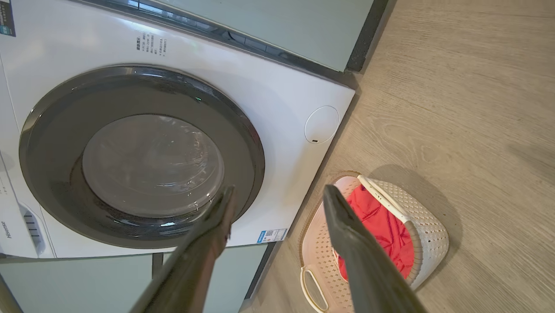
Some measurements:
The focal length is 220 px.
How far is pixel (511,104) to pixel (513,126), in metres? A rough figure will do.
0.03
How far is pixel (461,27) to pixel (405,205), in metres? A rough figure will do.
0.36
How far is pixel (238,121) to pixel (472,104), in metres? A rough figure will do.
0.44
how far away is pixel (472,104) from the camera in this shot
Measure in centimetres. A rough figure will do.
37
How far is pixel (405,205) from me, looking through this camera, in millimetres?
341
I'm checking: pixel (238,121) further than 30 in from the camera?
No.
